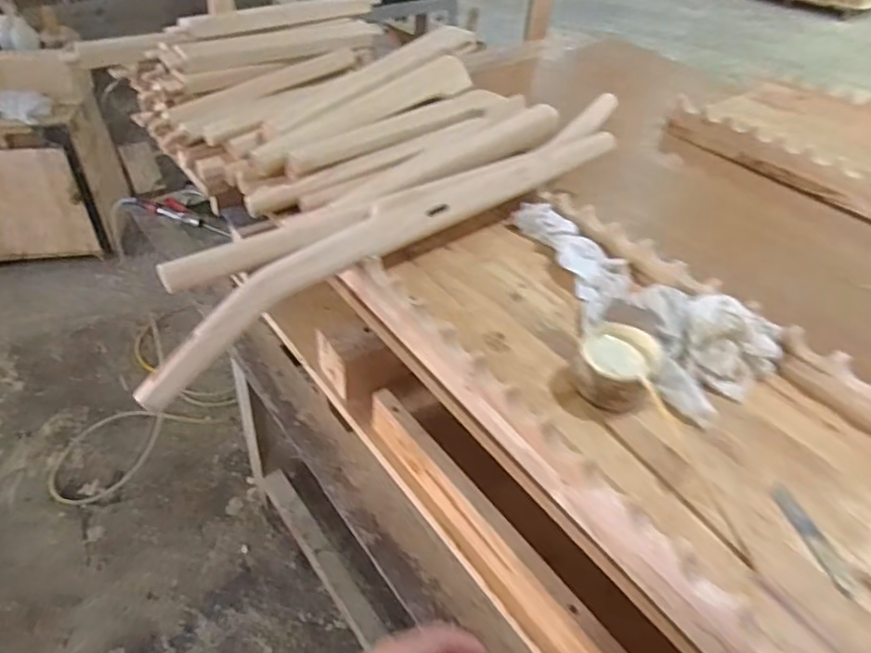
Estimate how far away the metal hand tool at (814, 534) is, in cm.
53.1
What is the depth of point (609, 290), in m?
0.725
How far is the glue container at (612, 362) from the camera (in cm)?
63.6
